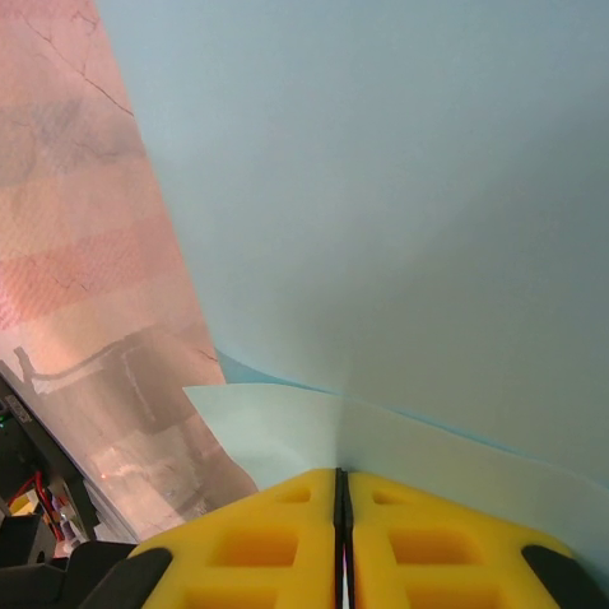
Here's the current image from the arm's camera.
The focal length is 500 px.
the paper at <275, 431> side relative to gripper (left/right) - left
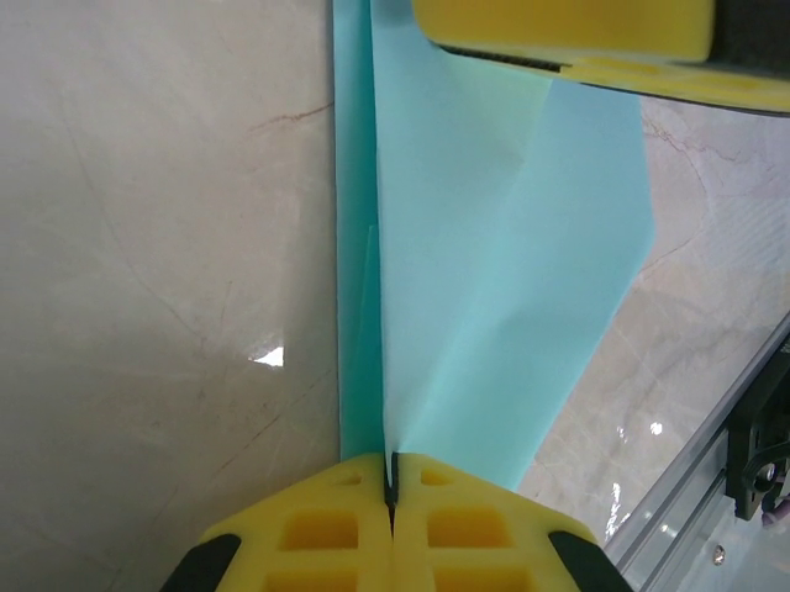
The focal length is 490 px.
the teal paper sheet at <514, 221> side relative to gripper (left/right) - right
